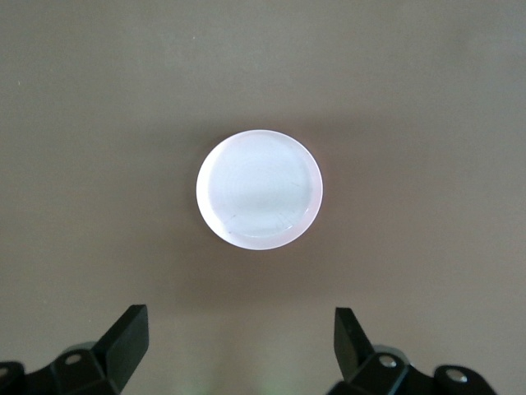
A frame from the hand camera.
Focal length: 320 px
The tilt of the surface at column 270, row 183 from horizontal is 1 degree.
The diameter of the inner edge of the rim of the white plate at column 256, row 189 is 17.5 centimetres.
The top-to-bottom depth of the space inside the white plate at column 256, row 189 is 1.6 centimetres.
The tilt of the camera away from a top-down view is 19 degrees.
